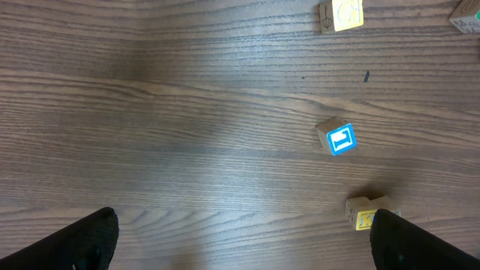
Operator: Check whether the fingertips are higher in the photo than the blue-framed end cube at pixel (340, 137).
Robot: No
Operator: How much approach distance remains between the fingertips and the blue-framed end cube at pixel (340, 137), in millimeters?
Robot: About 175 millimeters
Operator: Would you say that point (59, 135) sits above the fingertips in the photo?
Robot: Yes
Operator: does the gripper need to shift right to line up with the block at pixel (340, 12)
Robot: Yes
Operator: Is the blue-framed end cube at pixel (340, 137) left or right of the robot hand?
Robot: Right
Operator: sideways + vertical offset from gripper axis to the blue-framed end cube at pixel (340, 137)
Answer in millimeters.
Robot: 113 millimeters to the right and 51 millimeters down
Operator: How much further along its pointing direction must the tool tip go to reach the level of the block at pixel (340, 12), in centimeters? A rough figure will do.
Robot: About 19 centimeters
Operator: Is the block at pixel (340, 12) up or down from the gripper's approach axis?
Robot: Up
